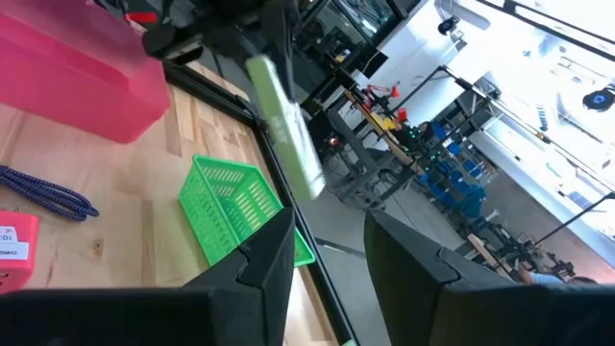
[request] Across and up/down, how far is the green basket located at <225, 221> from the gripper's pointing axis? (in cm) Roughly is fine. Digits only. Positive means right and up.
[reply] -9, -11
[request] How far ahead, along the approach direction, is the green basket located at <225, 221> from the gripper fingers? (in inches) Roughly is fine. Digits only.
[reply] 7
